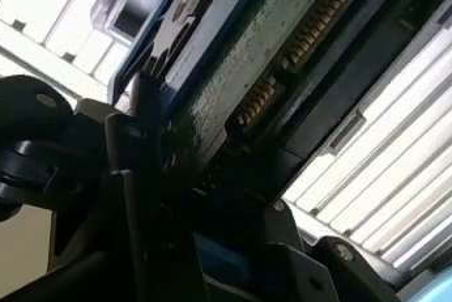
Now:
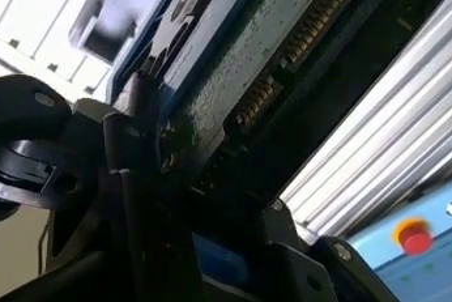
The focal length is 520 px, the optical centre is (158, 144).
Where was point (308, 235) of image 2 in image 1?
[382, 268]
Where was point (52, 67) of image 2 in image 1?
[69, 56]
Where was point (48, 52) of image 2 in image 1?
[63, 40]
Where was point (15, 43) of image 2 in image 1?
[19, 26]
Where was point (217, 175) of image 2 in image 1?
moved
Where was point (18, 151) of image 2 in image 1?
moved
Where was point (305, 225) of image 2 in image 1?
[378, 256]
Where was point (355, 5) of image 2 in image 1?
moved
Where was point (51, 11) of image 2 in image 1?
out of view
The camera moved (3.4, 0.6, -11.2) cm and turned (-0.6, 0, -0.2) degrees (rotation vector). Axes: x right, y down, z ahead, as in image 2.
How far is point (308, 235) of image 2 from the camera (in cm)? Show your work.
In image 1: (382, 268)
Lens distortion: small
Corrected for the turn = (382, 268) rotated by (0.6, 0, 0.2) degrees = (381, 263)
Parallax in x = 381 - 308 = 73 px
Pixels from centre = 381 - 158 = 223 px
Depth = (focal length × move right - pixels from centre × move ahead) / parallax = (520 × 3.4 - 223 × (-11.2)) / 73 = (1768 - (-2497.6)) / 73 = 4265.6 / 73 = 58.4 cm
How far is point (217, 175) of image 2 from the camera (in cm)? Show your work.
In image 1: it moved, so can't triangulate
Depth ≈ 11.4 cm
